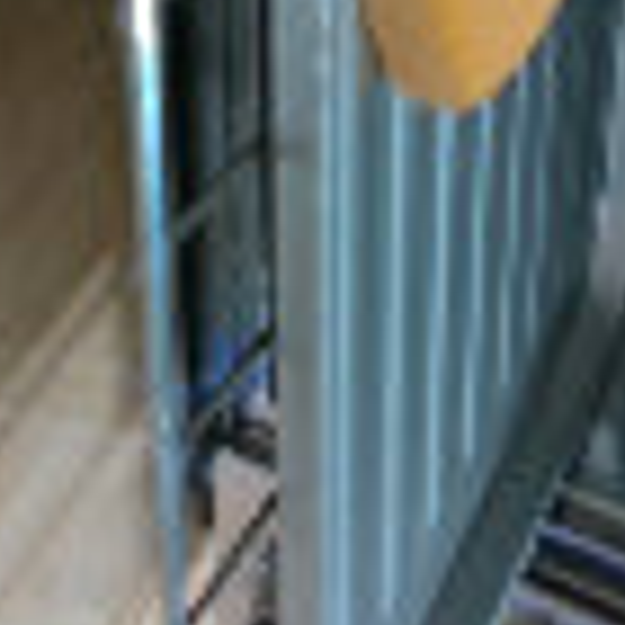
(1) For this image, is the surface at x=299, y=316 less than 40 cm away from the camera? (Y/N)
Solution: Y
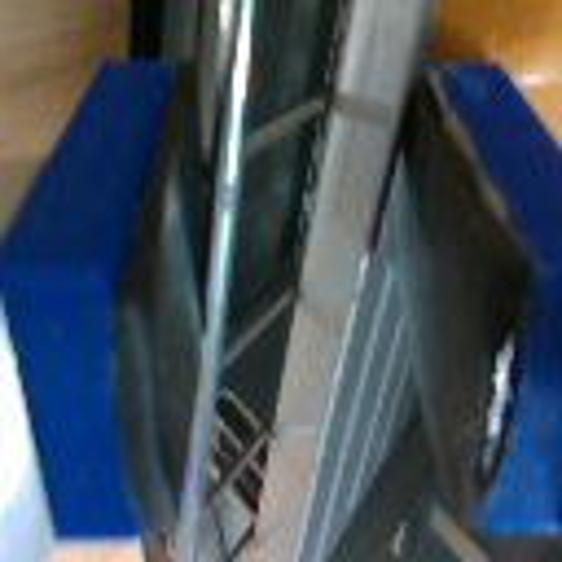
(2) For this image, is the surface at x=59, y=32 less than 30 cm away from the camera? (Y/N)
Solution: Y
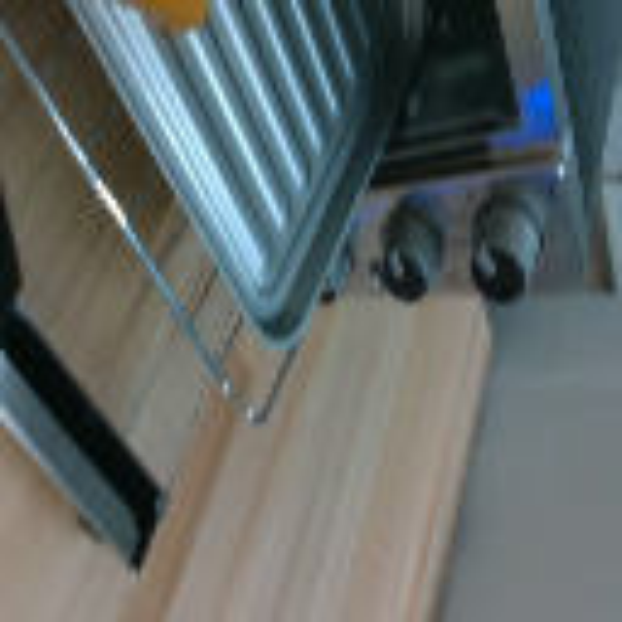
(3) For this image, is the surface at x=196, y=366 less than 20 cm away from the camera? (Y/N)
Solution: N
